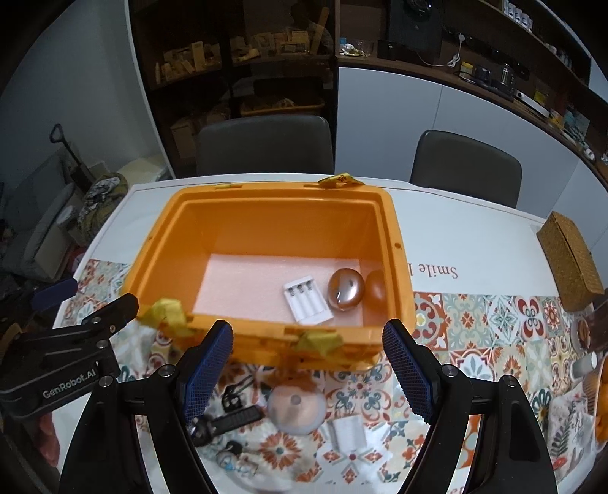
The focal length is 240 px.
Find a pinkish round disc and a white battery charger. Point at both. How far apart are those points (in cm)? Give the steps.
Pinkish round disc: at (296, 409), depth ≈ 23.0 cm
White battery charger: at (306, 300), depth ≈ 32.7 cm
Offset across the image ≈ 11.6 cm
Depth offset = 32.7 - 23.0 = 9.7 cm
Straight-line distance = √(offset across the image² + depth offset²) = √(11.6² + 9.7²) = 15.1 cm
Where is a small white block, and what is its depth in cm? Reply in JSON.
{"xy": [349, 433], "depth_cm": 21.9}
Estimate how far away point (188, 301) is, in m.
0.318
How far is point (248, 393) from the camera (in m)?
0.270
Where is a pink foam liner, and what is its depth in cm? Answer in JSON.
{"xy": [246, 281], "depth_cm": 35.9}
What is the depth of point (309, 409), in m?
0.232
